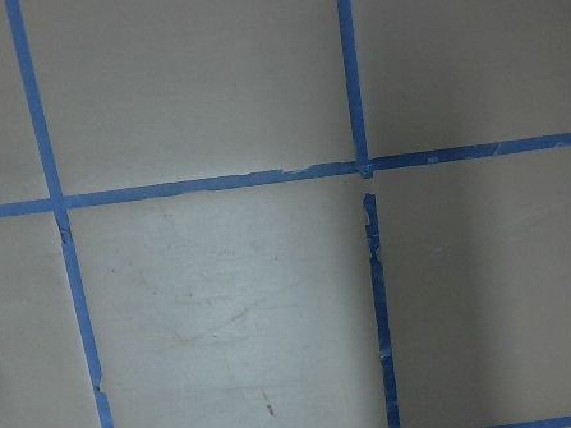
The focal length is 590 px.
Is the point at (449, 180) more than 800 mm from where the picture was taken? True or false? False
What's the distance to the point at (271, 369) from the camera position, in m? Around 0.489 m.
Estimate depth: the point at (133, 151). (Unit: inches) The point at (133, 151) sits about 18.4 in away.
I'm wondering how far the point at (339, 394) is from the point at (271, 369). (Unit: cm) It's about 6.1 cm.
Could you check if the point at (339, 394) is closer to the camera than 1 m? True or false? True
